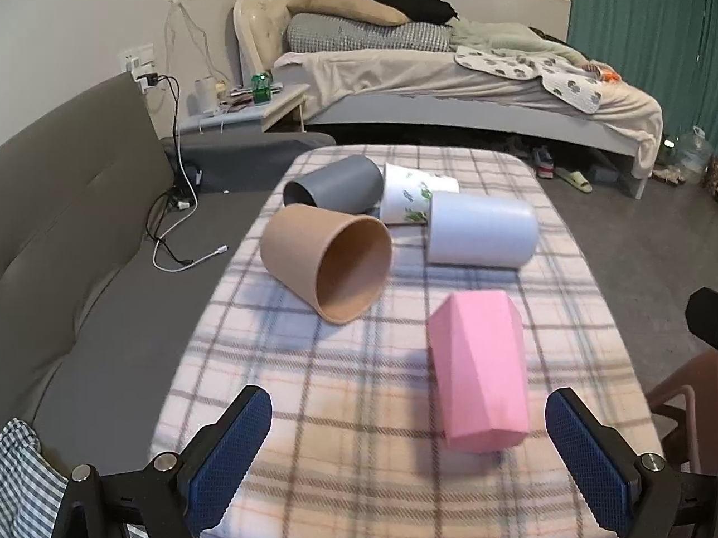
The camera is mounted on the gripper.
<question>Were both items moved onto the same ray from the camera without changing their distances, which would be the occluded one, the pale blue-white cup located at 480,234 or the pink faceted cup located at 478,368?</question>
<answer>the pale blue-white cup</answer>
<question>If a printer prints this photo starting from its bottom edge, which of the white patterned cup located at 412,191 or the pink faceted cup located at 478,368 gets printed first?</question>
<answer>the pink faceted cup</answer>
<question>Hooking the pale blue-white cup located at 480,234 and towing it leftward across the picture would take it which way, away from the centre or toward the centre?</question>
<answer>toward the centre</answer>
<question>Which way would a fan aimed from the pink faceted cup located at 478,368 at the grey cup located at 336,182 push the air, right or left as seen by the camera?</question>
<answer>left</answer>
